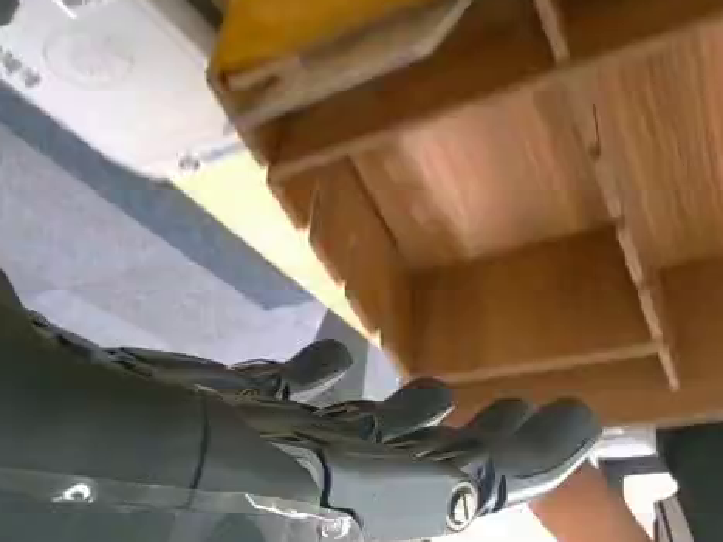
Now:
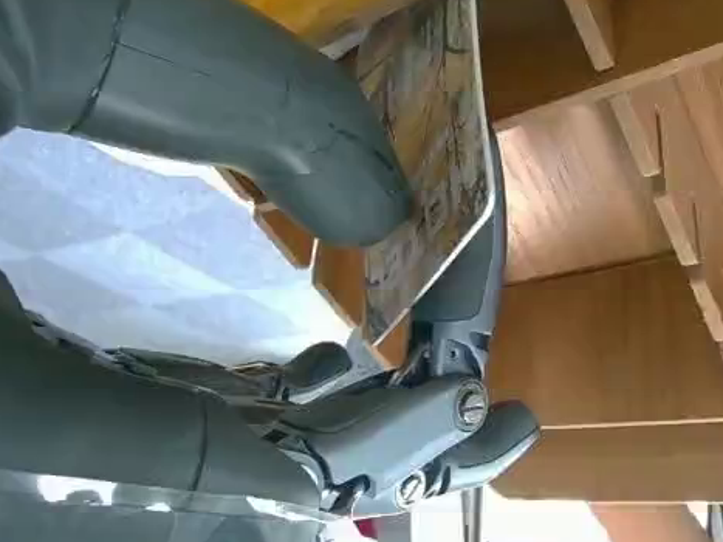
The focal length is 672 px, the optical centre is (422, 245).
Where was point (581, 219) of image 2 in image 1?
[523, 202]
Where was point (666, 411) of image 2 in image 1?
[590, 348]
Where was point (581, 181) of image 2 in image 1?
[525, 170]
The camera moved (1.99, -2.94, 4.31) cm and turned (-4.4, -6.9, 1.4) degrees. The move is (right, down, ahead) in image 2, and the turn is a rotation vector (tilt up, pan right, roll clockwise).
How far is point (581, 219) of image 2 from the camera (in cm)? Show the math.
Match in image 1: (523, 202)
Lens distortion: small
Corrected for the turn = (523, 202) rotated by (4.4, 6.9, -1.4) degrees = (607, 144)
Shift in y = 144 − 219 = -75 px
Pixels from centre = 144 − 245 = -101 px
Depth = (focal length × move down − pixels from centre × move ahead) / shift = (672 × (-2.94) − (-101) × 4.31) / (-75) = (-1975.68 − (-435.31)) / (-75) = -1540.37 / (-75) = 20.5 cm
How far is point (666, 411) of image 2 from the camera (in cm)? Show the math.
Match in image 1: (590, 348)
Lens distortion: small
Corrected for the turn = (590, 348) rotated by (4.4, 6.9, -1.4) degrees = (679, 293)
Shift in y = 293 − 411 = -118 px
Pixels from centre = 293 − 245 = 48 px
Depth = (focal length × move down − pixels from centre × move ahead) / shift = (672 × (-2.94) − 48 × 4.31) / (-118) = (-1975.68 − 206.88) / (-118) = -2182.56 / (-118) = 18.5 cm
